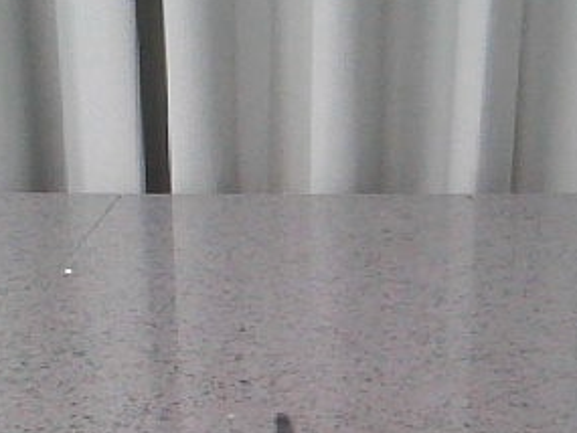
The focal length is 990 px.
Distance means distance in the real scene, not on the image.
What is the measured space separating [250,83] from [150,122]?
85 mm

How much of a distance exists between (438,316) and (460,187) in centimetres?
26.7

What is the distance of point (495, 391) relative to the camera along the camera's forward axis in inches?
16.74

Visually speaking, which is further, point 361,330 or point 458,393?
point 361,330

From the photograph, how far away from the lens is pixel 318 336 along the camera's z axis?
48.3 centimetres

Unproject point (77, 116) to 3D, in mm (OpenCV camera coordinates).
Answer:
(-166, -79, 784)

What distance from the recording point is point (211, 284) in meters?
0.56

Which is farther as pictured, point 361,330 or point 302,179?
point 302,179

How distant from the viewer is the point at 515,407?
410mm

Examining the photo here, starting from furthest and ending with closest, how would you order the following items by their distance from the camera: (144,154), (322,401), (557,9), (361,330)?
(144,154) → (557,9) → (361,330) → (322,401)

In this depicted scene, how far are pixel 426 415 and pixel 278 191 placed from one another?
40.5 centimetres

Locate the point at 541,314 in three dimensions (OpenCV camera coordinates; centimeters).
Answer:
(13.0, 5.0, 51.4)

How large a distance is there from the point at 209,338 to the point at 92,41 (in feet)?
1.18

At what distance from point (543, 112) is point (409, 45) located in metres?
0.11

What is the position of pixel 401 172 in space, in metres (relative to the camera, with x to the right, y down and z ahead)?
(0.088, -0.034, 0.776)

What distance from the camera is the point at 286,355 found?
46.1 centimetres

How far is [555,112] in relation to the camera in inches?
30.00

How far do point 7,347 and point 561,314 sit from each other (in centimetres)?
27.8

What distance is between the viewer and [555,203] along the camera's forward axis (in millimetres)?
738

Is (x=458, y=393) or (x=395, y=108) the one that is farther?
(x=395, y=108)

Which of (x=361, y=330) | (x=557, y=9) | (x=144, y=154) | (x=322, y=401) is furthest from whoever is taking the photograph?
(x=144, y=154)

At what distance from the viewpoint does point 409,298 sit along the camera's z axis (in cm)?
53.8

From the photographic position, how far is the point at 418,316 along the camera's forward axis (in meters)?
0.51
